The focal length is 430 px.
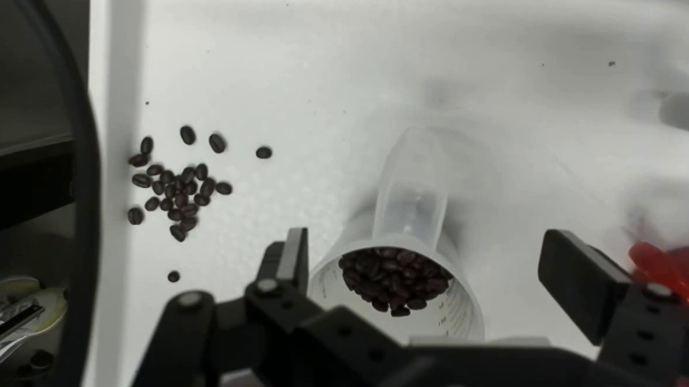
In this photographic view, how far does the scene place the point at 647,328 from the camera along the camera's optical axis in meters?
0.095

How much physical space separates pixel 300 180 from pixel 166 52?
11.3 cm

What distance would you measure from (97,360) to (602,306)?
1.101ft

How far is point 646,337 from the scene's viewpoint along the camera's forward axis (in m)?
0.092

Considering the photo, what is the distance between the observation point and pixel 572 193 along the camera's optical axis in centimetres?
25.0

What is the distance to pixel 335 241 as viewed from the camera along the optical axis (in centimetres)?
27.9

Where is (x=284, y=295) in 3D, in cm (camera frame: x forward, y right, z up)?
(11.1, -1.5, -2.7)

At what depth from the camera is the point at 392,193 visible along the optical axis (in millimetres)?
258

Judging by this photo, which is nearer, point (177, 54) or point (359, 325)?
point (359, 325)

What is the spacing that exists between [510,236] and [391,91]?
4.48 inches

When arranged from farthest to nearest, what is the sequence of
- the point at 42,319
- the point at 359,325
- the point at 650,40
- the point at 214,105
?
the point at 42,319, the point at 214,105, the point at 650,40, the point at 359,325

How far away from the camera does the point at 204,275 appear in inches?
11.94

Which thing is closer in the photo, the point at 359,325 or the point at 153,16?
the point at 359,325

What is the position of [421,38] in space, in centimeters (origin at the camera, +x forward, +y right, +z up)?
(23.8, 4.2, 8.6)

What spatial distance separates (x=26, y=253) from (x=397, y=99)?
141.8 cm

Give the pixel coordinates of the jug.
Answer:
(412,219)

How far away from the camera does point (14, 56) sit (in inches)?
40.88

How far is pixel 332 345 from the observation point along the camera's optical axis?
86 mm
